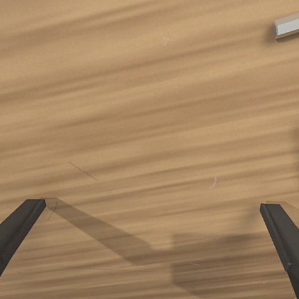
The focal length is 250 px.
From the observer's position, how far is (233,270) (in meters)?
0.14

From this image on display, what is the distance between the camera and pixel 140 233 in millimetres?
130

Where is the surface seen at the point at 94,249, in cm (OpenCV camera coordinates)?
(-2.9, 5.3, 13.7)

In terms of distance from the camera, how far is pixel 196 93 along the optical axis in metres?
0.09

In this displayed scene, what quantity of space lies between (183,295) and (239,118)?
0.12 metres

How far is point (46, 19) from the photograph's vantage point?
3.41 inches

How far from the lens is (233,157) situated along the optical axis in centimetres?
10.5

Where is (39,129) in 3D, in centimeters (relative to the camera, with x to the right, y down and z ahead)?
(-4.4, -0.8, 10.6)

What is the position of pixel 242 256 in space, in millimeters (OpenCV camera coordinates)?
(50, 58, 133)

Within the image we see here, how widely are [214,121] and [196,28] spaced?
3.4cm

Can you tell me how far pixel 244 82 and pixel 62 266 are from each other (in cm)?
13.4

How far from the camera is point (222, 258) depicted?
13.5cm

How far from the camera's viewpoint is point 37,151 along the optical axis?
11.1cm

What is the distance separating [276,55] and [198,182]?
0.06 metres

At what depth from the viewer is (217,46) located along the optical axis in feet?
0.28

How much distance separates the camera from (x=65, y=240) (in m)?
0.14
